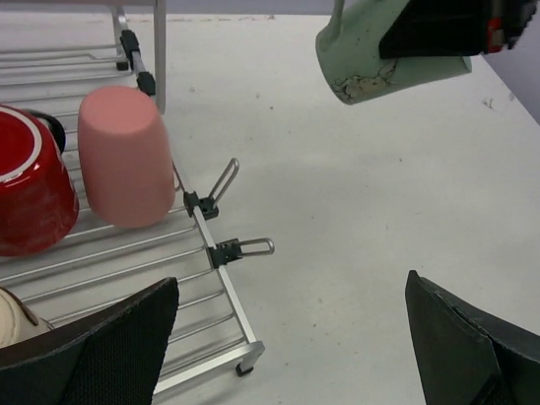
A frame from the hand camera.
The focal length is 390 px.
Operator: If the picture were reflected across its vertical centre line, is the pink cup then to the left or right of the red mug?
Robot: Left.
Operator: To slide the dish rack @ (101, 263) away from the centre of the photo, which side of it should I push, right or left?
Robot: Right.
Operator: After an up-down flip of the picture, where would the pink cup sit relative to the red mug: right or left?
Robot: Right.
